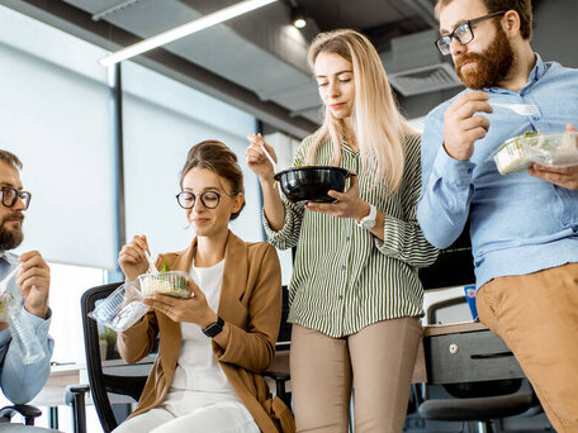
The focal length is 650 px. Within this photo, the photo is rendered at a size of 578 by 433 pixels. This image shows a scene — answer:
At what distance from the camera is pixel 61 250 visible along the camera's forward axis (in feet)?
16.1

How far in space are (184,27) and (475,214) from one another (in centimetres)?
358

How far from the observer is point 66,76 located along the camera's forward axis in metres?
5.33

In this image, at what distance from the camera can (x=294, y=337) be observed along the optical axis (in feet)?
5.89

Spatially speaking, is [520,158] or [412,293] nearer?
[520,158]

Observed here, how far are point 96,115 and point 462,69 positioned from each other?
4480 millimetres

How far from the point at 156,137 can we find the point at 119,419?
4174 mm

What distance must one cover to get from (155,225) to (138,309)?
430 centimetres

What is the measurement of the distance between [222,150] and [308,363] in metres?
0.74

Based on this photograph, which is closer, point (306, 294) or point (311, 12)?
point (306, 294)

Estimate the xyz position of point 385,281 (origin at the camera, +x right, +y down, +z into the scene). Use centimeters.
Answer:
(26, 18, 175)

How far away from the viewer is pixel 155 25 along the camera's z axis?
4999 millimetres

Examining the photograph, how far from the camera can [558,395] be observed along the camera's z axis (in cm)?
132

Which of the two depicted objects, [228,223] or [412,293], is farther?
[228,223]

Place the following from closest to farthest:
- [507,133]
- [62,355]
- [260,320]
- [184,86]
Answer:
[507,133] < [260,320] < [62,355] < [184,86]

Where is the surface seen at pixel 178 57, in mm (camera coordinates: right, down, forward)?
(-1028, -1472, 5993)

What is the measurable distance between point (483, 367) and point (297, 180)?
2.54ft

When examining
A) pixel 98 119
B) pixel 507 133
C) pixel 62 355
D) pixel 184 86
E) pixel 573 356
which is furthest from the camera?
pixel 184 86

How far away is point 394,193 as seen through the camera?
1895 millimetres

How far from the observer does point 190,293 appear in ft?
5.48

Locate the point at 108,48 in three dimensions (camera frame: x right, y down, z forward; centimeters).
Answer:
(-153, -142, 545)

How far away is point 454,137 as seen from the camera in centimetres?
142

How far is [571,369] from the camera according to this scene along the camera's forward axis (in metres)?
1.32
